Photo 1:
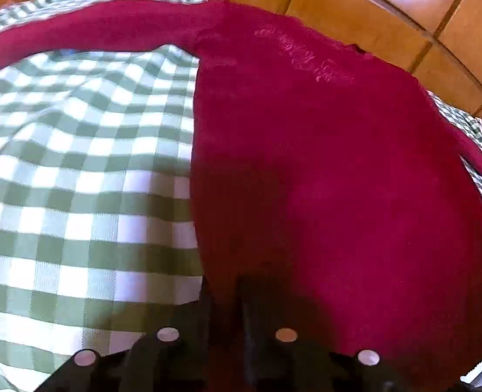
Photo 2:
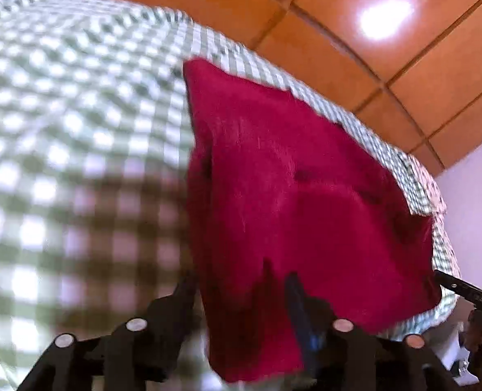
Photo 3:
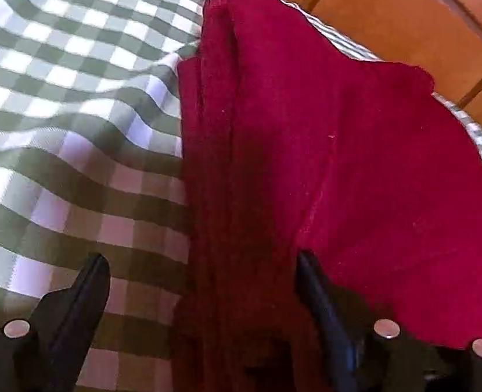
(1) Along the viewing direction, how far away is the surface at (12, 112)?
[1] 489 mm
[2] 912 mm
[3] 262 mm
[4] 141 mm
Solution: [4] 141 mm
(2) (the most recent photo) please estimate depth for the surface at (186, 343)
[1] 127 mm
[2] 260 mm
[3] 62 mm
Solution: [1] 127 mm
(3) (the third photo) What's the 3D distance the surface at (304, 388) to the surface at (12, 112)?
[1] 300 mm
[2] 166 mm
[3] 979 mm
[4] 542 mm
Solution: [2] 166 mm
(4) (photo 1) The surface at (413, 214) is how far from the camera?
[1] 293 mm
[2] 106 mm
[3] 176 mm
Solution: [3] 176 mm
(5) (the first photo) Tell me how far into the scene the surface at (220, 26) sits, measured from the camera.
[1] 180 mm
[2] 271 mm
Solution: [2] 271 mm
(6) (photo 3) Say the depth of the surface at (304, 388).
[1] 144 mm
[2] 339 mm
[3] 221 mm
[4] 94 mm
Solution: [4] 94 mm
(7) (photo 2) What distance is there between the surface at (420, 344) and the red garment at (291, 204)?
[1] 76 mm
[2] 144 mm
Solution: [2] 144 mm
